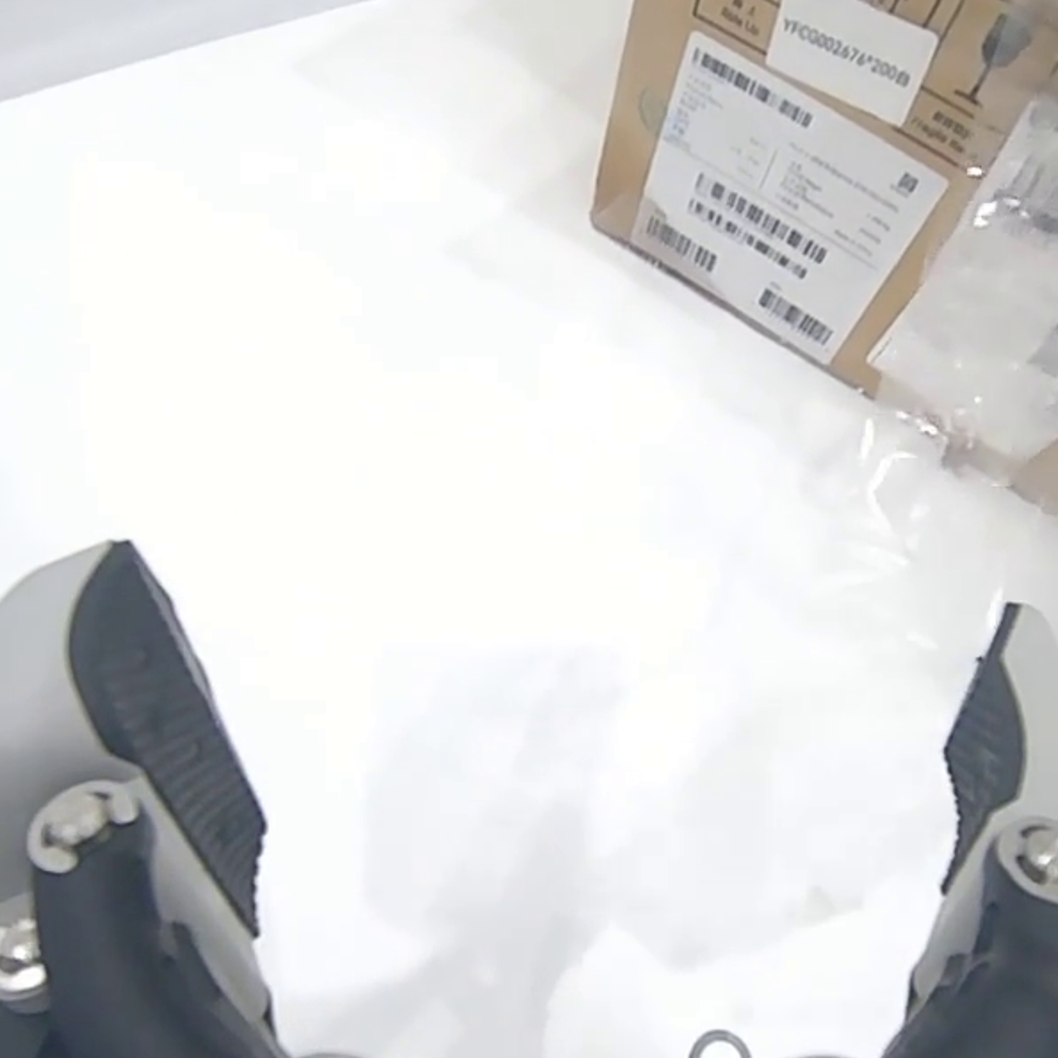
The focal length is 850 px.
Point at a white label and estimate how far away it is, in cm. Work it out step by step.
Location: (843, 45)
Endpoints: (777, 18), (922, 82)
Apparent size = √((922 − 777)² + (82 − 18)²) = 158 px
Actual size ≈ 5.0 cm
Depth = focal length × actual size / apparent size = 850 × 5.0 / 158 = 26.9 cm
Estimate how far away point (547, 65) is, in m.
0.414
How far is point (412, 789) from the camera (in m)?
0.262
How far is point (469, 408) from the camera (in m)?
0.325
